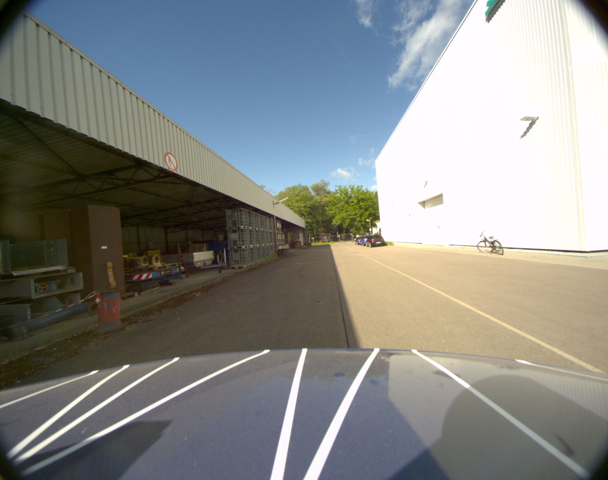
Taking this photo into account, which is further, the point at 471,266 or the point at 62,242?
the point at 471,266

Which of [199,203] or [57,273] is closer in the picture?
[57,273]

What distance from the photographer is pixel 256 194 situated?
1481 cm

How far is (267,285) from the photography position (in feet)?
26.3

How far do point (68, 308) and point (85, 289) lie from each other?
584 millimetres

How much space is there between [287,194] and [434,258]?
4580cm

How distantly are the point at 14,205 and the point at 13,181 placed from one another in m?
3.88

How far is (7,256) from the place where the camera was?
4117 mm

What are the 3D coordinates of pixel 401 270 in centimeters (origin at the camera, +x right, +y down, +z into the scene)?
(423, 124, 936)

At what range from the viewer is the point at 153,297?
278 inches

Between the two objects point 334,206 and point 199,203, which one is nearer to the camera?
point 199,203

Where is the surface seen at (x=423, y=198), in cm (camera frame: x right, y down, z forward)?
(1155, -430, 2080)

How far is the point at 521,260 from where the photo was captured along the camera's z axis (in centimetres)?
880

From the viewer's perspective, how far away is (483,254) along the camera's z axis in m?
11.3

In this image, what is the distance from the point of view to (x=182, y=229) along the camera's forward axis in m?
25.1

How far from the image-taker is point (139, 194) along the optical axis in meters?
12.9

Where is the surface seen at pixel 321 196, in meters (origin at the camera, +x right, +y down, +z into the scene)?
(4.65, -13.47, 63.33)

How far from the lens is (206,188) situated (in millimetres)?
8776

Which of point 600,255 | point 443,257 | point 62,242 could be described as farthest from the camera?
point 443,257

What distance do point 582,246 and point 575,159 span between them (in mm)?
3270

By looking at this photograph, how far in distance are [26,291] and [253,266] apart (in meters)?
9.21

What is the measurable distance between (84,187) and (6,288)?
8995 millimetres

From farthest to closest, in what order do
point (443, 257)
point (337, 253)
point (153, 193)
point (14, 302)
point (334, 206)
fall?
1. point (334, 206)
2. point (337, 253)
3. point (153, 193)
4. point (443, 257)
5. point (14, 302)
